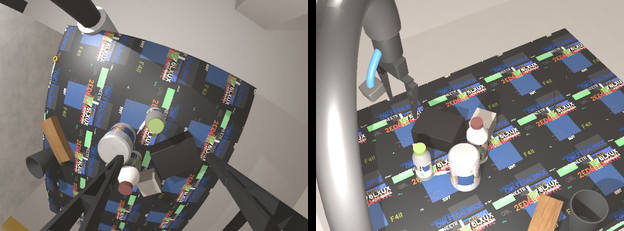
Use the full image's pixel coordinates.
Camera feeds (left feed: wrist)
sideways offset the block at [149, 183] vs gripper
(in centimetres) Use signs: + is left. 2.1
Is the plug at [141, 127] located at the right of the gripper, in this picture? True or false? false
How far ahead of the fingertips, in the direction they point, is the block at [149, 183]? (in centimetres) 21.5
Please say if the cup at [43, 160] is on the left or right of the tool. left
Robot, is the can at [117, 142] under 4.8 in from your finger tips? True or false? false
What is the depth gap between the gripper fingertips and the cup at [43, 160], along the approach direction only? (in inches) 7.5
